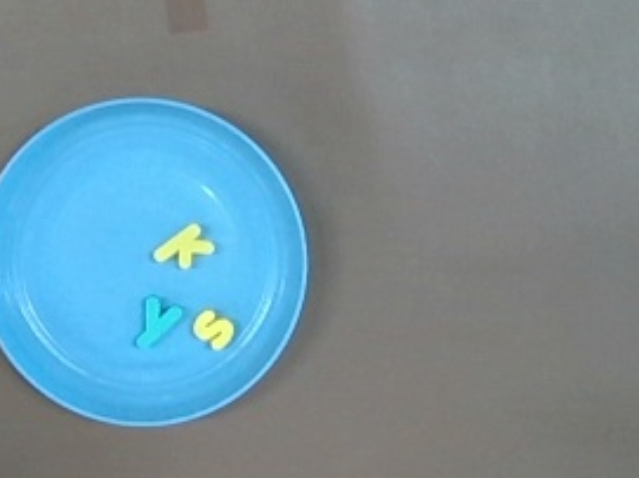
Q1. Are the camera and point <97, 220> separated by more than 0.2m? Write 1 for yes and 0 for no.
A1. 1

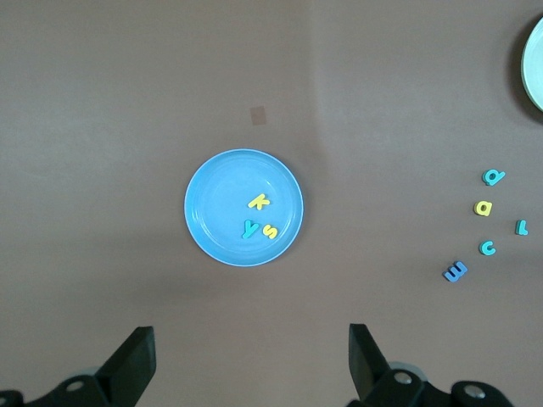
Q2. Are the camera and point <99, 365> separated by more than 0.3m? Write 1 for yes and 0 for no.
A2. 1

